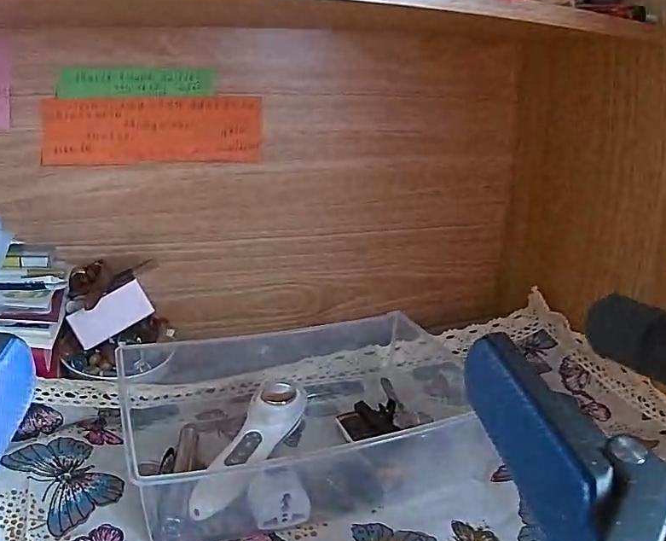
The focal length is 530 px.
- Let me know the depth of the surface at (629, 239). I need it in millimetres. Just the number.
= 458
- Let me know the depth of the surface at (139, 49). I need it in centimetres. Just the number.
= 41.1
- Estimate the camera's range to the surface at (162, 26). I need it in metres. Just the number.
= 0.410
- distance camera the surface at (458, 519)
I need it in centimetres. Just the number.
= 34.3
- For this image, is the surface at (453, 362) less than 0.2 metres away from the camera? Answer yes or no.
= No.
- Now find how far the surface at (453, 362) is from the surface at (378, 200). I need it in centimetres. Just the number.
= 21.6
